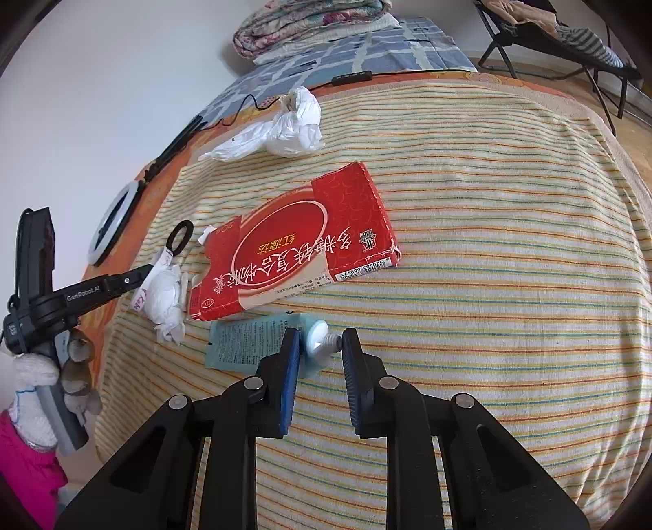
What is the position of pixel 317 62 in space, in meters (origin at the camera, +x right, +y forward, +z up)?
(-0.010, 0.547, 0.608)

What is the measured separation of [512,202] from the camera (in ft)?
0.412

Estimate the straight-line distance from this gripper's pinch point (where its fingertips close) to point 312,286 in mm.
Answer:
30

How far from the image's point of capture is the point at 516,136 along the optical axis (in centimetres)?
14.2

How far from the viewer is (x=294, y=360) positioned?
0.288 ft

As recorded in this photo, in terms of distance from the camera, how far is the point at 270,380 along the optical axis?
7.5 cm

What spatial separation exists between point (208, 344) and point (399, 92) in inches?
12.14

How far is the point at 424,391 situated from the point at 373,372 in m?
0.045

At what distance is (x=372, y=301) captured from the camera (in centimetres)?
13.7

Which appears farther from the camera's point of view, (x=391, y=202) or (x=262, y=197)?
(x=262, y=197)

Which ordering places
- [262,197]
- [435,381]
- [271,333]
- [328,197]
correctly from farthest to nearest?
1. [262,197]
2. [328,197]
3. [271,333]
4. [435,381]

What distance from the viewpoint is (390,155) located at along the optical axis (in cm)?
18.2

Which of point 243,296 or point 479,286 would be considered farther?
point 243,296

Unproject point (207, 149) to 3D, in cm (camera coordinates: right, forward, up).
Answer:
(-18.8, 35.1, 20.2)

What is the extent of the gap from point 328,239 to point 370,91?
9.01 inches

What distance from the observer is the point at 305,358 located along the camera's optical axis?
0.112m

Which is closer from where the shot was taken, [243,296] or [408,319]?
[408,319]

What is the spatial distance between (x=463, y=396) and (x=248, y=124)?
398mm

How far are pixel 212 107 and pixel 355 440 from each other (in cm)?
102.5

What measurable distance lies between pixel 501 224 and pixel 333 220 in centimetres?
10.6

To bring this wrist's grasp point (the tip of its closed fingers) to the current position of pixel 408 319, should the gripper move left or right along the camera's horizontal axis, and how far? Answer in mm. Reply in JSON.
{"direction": "right", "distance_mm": 45}

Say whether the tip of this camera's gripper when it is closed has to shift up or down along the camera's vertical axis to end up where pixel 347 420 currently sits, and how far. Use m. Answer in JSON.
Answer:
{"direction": "down", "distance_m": 0.040}

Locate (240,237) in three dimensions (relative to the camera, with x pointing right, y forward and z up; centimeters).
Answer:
(-5.7, 17.0, 2.3)

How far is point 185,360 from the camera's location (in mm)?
168

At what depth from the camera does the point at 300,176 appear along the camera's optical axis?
0.670 ft

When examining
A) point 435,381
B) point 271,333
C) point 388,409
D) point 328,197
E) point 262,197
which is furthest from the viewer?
point 262,197

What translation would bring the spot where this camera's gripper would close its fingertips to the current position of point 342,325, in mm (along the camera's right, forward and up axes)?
(11, 7, 6)
